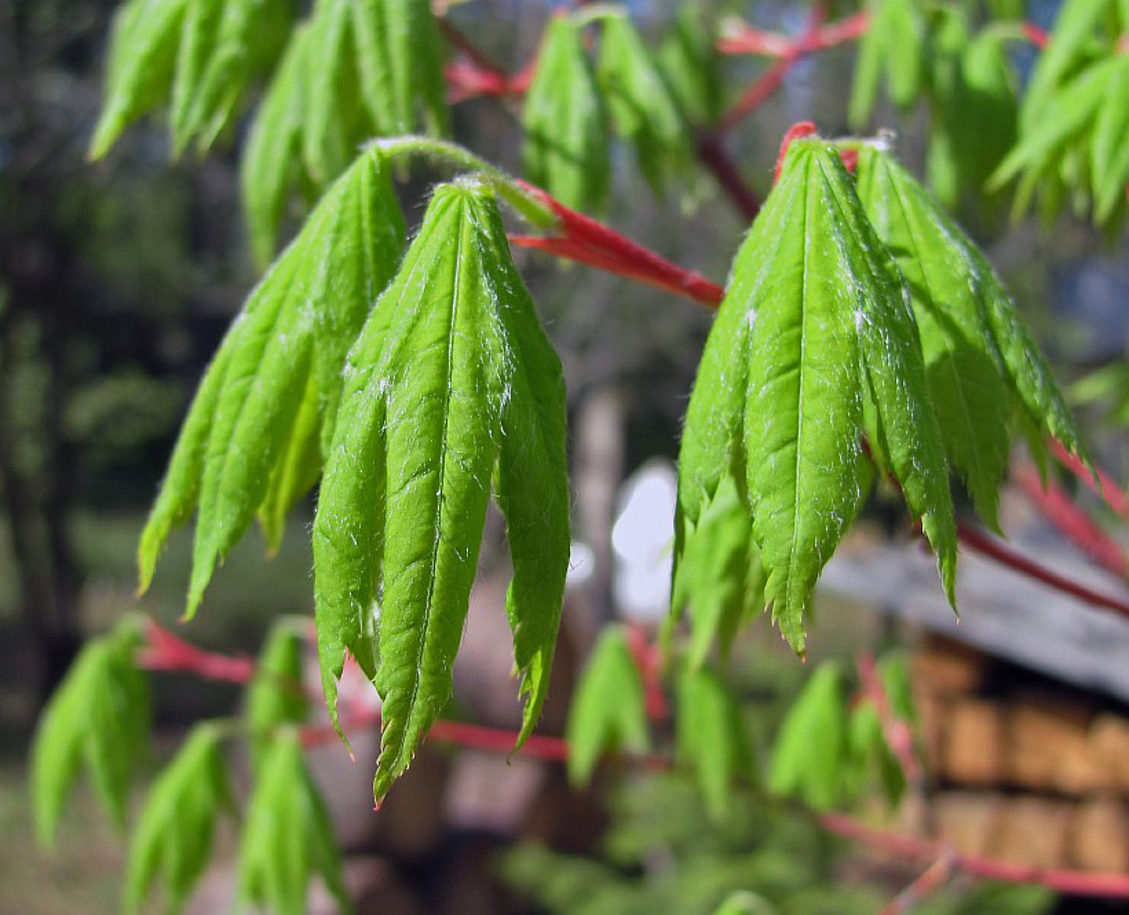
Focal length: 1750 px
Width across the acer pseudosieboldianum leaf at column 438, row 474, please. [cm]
2.6 centimeters
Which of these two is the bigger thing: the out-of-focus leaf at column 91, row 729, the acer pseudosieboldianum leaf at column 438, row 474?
The acer pseudosieboldianum leaf
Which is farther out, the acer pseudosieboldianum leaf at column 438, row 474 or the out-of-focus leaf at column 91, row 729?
The out-of-focus leaf
